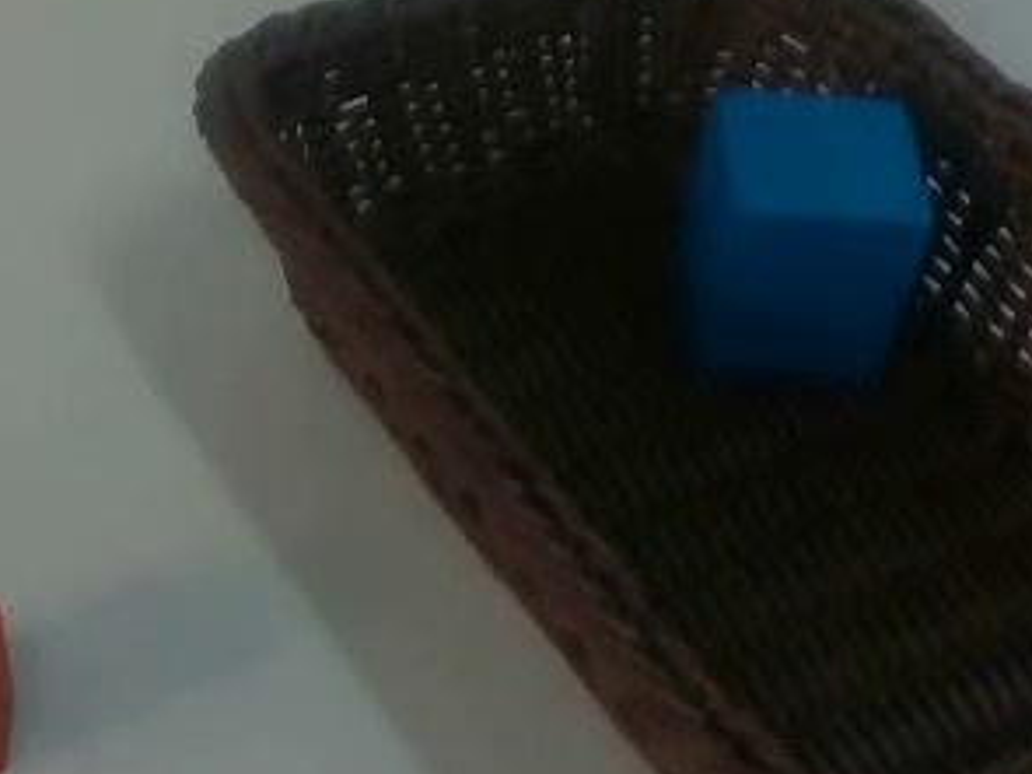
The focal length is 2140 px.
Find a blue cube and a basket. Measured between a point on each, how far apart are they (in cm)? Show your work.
Blue cube: at (809, 201), depth ≈ 52.1 cm
Basket: at (911, 628), depth ≈ 50.6 cm
Offset across the image ≈ 10.6 cm
Depth offset = 52.1 − 50.6 = 1.5 cm
Total distance = √(offset across the image² + depth offset²) = √(10.6² + 1.5²) = 10.7 cm
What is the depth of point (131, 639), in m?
0.52
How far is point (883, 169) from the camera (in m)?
0.53
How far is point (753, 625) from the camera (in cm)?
50.7
